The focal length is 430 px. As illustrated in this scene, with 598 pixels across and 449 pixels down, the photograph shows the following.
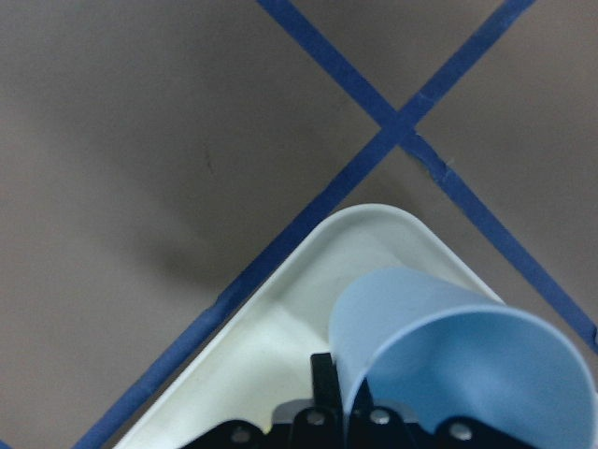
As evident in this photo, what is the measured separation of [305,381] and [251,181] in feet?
0.33

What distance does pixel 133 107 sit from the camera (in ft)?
0.61

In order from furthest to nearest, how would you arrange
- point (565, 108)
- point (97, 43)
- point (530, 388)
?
1. point (565, 108)
2. point (97, 43)
3. point (530, 388)

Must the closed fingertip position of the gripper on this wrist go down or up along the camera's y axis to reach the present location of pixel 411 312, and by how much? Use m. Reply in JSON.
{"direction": "up", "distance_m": 0.030}

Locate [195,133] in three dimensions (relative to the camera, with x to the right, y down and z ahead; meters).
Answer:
(-0.046, -0.041, 0.190)

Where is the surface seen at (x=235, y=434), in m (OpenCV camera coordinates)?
(-0.016, 0.050, 0.104)

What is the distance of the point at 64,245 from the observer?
0.19 m

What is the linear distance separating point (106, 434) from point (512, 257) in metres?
0.21

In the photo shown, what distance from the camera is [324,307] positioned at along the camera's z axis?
204mm

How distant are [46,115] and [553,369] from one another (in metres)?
0.22

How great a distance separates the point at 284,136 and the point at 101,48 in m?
0.08

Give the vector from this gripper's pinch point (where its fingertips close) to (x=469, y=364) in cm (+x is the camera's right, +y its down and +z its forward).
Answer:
(5.8, 0.1, 2.3)

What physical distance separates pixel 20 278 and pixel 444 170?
198 millimetres

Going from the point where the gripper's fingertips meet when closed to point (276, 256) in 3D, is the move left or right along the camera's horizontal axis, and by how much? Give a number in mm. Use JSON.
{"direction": "left", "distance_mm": 24}

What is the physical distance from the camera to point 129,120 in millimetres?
186

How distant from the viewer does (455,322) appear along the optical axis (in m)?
0.19

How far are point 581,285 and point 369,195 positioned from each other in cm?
11.8

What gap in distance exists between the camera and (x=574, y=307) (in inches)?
8.56

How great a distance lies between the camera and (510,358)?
164 millimetres

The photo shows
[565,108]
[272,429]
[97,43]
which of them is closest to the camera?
[272,429]

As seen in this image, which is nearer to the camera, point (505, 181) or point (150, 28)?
point (150, 28)

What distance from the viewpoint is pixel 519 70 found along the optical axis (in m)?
0.20

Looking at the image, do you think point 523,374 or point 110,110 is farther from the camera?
point 110,110

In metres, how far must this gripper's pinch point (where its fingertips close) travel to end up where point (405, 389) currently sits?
0.05

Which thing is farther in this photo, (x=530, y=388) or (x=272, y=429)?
(x=530, y=388)

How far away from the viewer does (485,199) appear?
20.5cm

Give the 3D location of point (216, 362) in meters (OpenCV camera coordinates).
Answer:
(-0.040, 0.064, 0.204)
